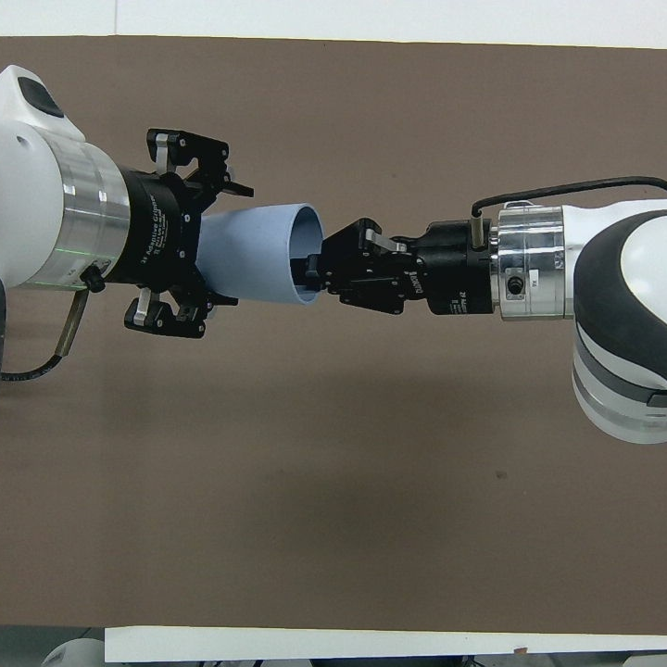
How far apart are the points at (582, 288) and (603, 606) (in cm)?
62.4
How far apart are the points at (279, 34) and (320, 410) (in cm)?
52.7
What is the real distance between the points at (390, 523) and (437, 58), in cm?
64.1
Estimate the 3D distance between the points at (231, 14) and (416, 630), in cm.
87.6
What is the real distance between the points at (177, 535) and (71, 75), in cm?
64.9
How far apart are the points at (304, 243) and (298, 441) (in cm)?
38.2
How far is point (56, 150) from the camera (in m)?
0.32
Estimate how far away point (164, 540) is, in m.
0.82
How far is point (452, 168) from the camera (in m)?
0.88
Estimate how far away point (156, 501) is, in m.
0.84
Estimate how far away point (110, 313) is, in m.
0.85
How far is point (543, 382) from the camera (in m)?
0.85
